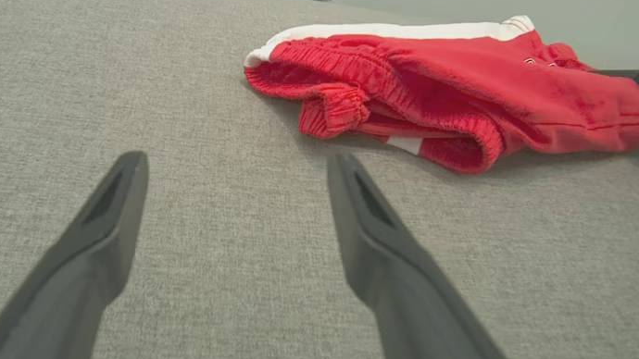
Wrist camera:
1. Let me know the depth of point (276, 197).
22.0 cm
2. i need the depth for point (465, 96)
24.7 cm
3. What's the spatial distance between point (465, 96) and point (544, 284)?
9.6 cm
